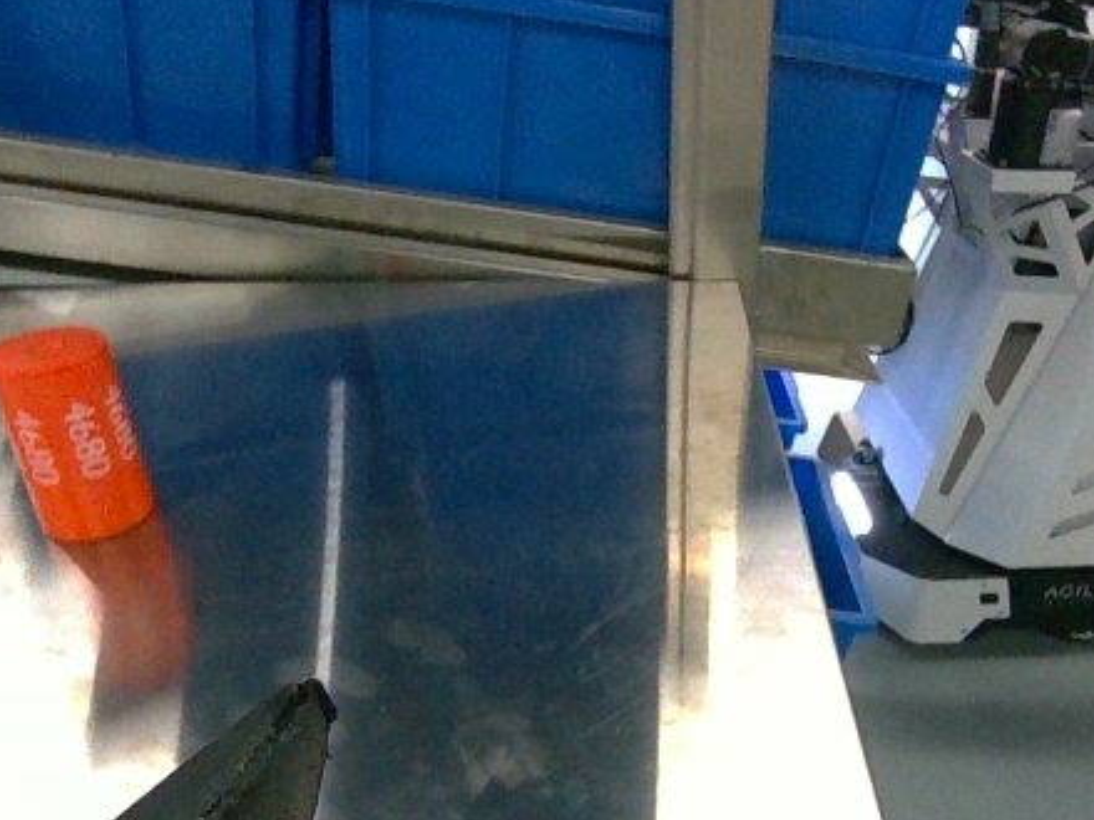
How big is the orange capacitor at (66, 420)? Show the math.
Real span ≈ 9.1 cm
Opposite edges: (37, 332), (105, 534)
Span in pixels = sqrt((105 - 37)^2 + (534 - 332)^2) = 213 px
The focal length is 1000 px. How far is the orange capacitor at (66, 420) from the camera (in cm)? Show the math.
Distance from the camera = focal length * real span / span in pixels = 1000 * 9.1 / 213 = 42.7 cm
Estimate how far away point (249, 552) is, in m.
0.434
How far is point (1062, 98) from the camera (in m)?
1.102
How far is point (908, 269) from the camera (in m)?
0.785
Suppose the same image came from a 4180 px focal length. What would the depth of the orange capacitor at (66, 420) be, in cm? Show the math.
Distance from the camera = focal length * real span / span in pixels = 4180 * 9.1 / 213 = 178.6 cm
